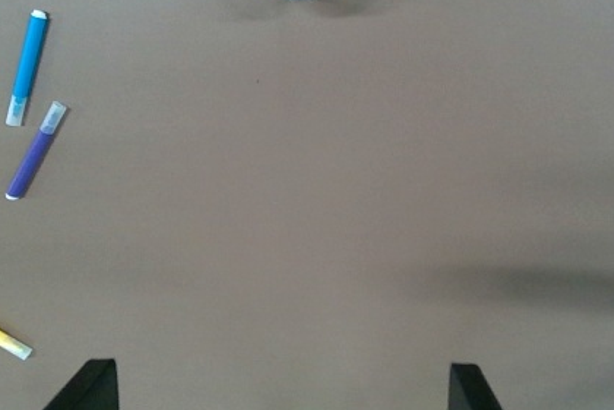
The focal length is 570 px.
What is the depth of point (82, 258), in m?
0.682
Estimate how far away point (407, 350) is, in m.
0.683
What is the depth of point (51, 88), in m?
0.632
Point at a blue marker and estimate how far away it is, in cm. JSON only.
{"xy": [38, 19], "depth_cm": 60.5}
